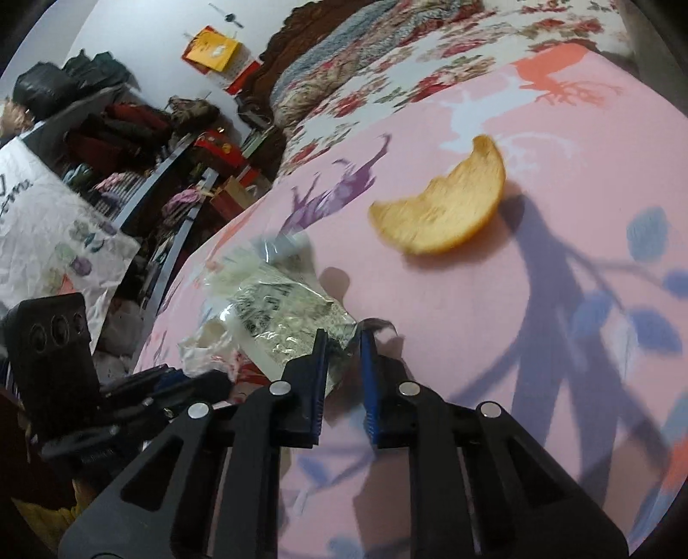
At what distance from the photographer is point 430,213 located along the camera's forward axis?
0.157 meters

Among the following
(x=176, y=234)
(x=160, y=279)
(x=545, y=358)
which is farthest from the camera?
(x=176, y=234)

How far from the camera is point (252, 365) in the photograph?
0.132m

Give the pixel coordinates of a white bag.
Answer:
(47, 224)

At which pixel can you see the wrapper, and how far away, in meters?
(284, 309), 0.134 meters

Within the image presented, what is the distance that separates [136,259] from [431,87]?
1520 mm

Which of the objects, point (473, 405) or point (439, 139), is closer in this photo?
point (473, 405)

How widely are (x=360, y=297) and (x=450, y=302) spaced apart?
0.062 m

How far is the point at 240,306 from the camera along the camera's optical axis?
0.136 metres

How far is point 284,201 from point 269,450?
36.3 cm

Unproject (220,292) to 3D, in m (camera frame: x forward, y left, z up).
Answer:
(0.146, 0.073, -0.009)

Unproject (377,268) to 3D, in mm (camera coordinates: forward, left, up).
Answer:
(176, -22, 5)

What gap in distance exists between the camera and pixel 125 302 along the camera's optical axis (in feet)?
2.941

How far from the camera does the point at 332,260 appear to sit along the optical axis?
21.2cm

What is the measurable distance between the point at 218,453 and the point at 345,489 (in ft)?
0.273

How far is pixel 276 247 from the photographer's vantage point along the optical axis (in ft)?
0.551

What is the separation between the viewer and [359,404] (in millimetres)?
130

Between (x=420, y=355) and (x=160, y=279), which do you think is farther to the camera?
(x=160, y=279)

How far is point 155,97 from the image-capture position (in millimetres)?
1505
